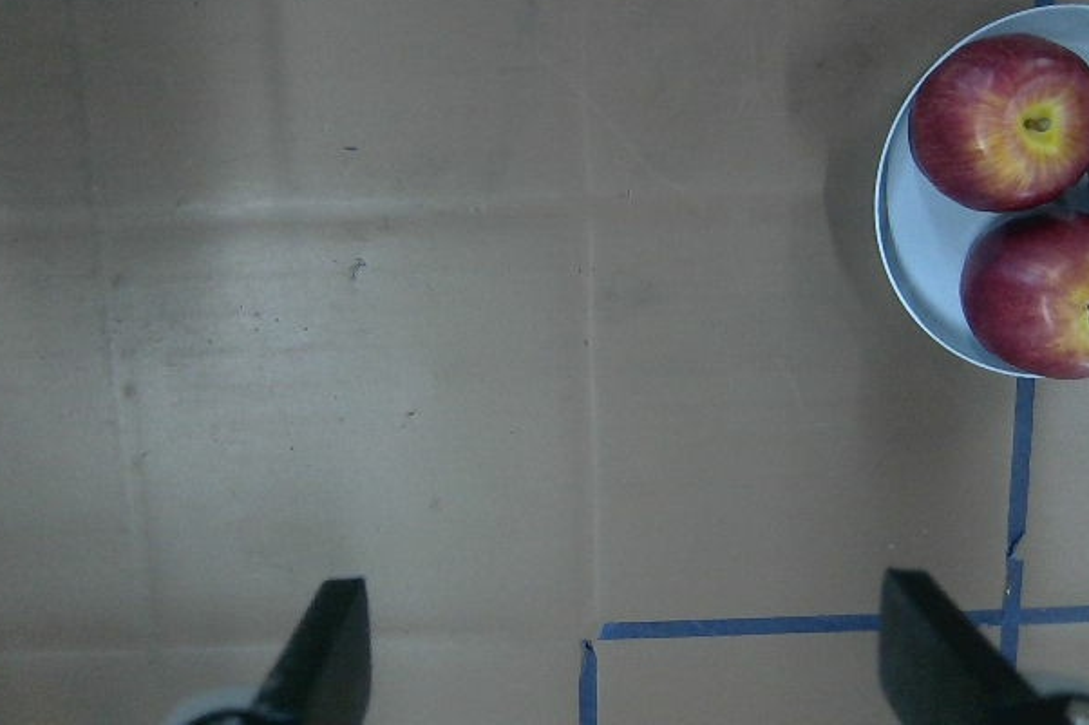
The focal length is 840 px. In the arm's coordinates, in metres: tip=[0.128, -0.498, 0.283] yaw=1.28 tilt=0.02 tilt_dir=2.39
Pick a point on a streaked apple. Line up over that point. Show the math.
Streaked apple: pixel (1010, 114)
Spot straight below the gripper: (579, 361)
Gap right in the image ≈ 0.180 m
Gap up in the image ≈ 0.113 m
Image right, in the arm's axes = (cos(yaw), sin(yaw)) = (cos(1.28), sin(1.28)) = (0.287, 0.958)
Image up, in the arm's axes = (-sin(yaw), cos(yaw)) = (-0.958, 0.287)
Move = gap right × image right + gap up × image up = 0.180 × (0.287, 0.958) + 0.113 × (-0.958, 0.287) = (-0.057, 0.205) m
Goal = tip + move = (0.128, -0.498) + (-0.057, 0.205) = (0.071, -0.293) m
Length of the move = √((-0.057)² + 0.205²) = 0.213 m
Lined up already (within 0.02 m)? 0.213 ≥ 0.02, so no
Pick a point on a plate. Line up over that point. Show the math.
Plate: pixel (925, 232)
Spot straight below the gripper: (579, 361)
Gap right in the image ≈ 0.172 m
Gap up in the image ≈ 0.063 m
Image right, in the arm's axes = (cos(yaw), sin(yaw)) = (cos(1.28), sin(1.28)) = (0.287, 0.958)
Image up, in the arm's axes = (-sin(yaw), cos(yaw)) = (-0.958, 0.287)
Move = gap right × image right + gap up × image up = 0.172 × (0.287, 0.958) + 0.063 × (-0.958, 0.287) = (-0.011, 0.183) m
Goal = tip + move = (0.128, -0.498) + (-0.011, 0.183) = (0.117, -0.315) m
Length of the move = √((-0.011)² + 0.183²) = 0.183 m
Lined up already (within 0.02 m)? 0.183 ≥ 0.02, so no
